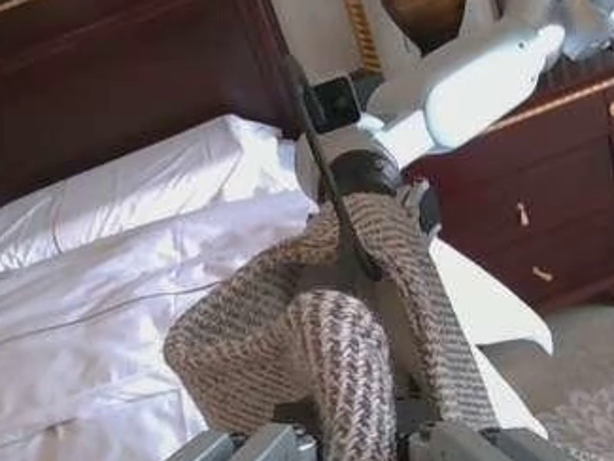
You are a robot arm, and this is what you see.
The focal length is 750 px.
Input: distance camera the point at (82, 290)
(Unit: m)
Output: approx. 1.24 m
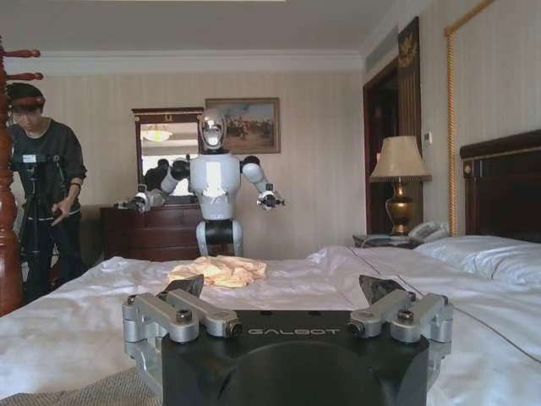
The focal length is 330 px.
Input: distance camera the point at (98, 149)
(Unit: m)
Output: approx. 3.55 m
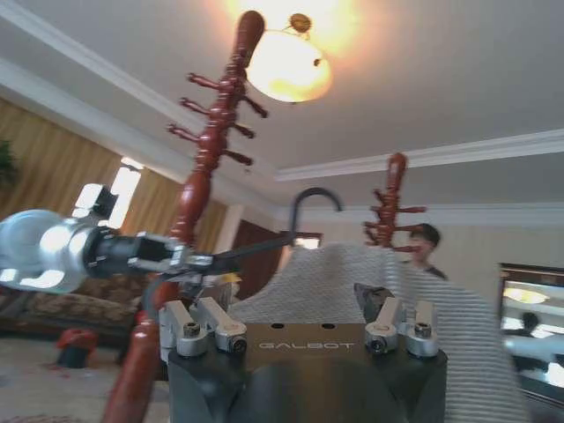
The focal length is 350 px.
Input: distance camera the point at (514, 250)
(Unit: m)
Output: approx. 3.25 m
